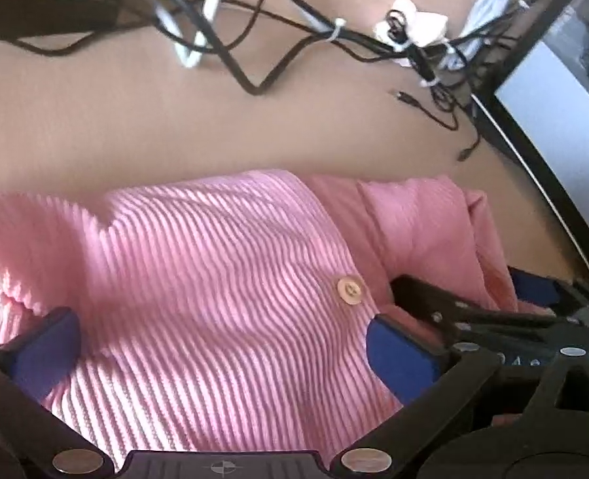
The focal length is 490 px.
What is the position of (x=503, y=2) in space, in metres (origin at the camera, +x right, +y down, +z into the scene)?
(0.229, -0.239, 0.445)

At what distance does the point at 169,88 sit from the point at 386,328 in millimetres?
203

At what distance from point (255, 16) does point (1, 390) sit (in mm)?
347

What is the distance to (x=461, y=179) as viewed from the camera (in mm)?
403

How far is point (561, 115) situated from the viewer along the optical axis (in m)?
0.426

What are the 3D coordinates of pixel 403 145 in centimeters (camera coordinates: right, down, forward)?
(8.7, -7.2, 37.9)

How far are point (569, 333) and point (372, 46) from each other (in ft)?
1.038

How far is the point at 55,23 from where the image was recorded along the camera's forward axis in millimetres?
238

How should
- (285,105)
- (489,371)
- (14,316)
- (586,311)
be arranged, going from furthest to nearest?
(285,105) → (586,311) → (14,316) → (489,371)

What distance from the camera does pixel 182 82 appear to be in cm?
28.3

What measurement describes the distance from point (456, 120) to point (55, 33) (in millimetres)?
376

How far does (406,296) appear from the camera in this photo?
236mm

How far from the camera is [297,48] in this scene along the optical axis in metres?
0.355

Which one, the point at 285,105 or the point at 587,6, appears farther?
the point at 587,6

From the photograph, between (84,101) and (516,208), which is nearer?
(84,101)

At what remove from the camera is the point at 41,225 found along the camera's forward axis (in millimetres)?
142

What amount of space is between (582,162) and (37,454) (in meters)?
0.487

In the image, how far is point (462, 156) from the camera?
422 millimetres

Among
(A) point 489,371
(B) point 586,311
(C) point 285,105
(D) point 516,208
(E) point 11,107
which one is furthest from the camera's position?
(D) point 516,208

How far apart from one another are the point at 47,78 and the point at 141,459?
230 millimetres

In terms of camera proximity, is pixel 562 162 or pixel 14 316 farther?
pixel 562 162

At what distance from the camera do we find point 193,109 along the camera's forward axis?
0.899ft

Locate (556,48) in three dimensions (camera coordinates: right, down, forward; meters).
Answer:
(0.272, -0.183, 0.424)
